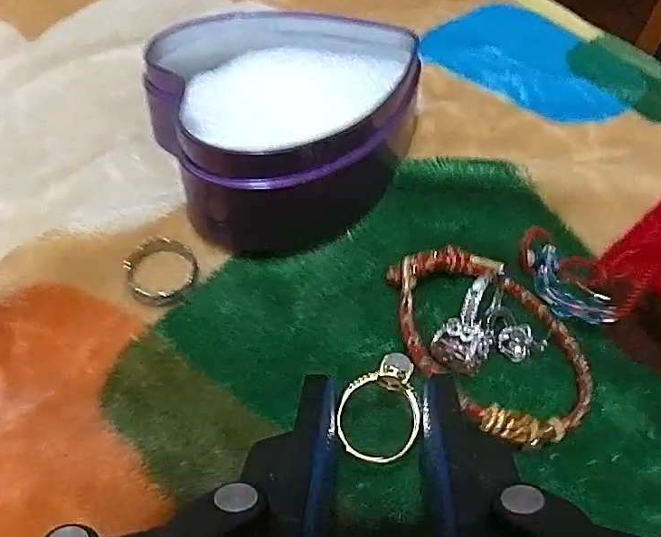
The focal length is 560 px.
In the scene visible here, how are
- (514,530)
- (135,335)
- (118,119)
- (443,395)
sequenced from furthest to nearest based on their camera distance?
(118,119) → (135,335) → (443,395) → (514,530)

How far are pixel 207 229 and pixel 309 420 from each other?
7.9cm

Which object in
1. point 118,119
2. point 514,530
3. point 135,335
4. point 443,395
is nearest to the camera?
point 514,530

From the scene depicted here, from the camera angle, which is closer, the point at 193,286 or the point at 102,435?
the point at 102,435

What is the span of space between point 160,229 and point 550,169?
132 millimetres

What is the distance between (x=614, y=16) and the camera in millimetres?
1533

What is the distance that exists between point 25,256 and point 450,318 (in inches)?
5.00

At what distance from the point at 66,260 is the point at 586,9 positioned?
6.052 ft

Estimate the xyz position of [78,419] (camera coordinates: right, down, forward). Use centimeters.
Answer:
(-6.0, 3.6, 11.9)

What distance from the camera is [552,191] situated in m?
0.179

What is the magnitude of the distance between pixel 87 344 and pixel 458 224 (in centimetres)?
11.8

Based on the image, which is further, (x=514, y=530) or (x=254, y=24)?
(x=254, y=24)

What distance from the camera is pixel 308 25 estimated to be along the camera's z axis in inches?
8.13

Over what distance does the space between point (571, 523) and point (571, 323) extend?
9.7 centimetres

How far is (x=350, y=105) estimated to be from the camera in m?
0.177

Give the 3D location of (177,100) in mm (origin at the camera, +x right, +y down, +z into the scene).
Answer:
(-49, -52, 166)

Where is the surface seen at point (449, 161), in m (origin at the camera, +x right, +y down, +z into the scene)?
(0.040, -0.037, 0.184)

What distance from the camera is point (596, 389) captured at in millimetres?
142

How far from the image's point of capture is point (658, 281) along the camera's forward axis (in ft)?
0.545

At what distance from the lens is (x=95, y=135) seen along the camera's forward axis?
0.197 meters

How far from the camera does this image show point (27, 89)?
0.207 meters

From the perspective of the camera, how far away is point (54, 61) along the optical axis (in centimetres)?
21.9

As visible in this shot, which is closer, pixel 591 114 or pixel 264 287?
pixel 264 287
